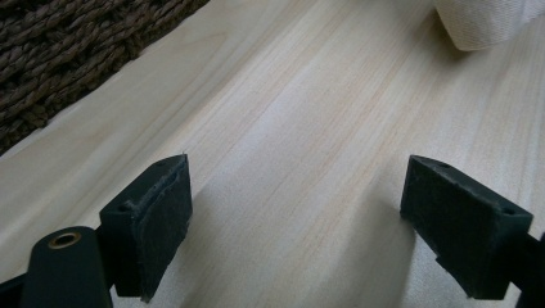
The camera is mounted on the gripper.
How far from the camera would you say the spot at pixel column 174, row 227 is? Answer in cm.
Depth: 7.8 cm.
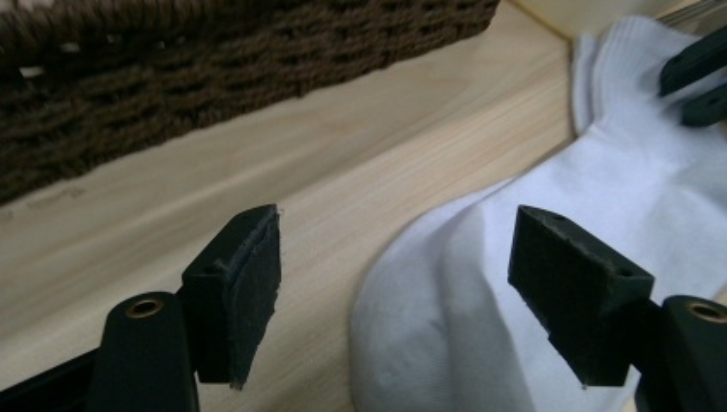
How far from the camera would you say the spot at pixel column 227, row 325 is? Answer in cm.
Depth: 6.6 cm.
